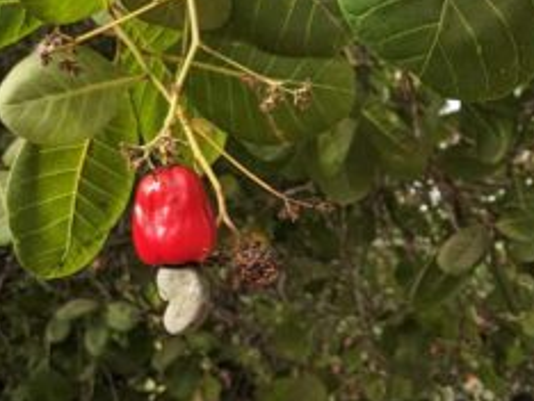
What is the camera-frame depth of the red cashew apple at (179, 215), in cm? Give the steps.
Opposite edges: (173, 163), (173, 267)
Real span across the line of sight ≈ 7.1 cm
Span in pixels = 267 − 163 = 104 px
Focal length ≈ 1390 px
Depth = focal length × real span ÷ span in pixels = 1390 × 7.1 ÷ 104 = 94.9 cm
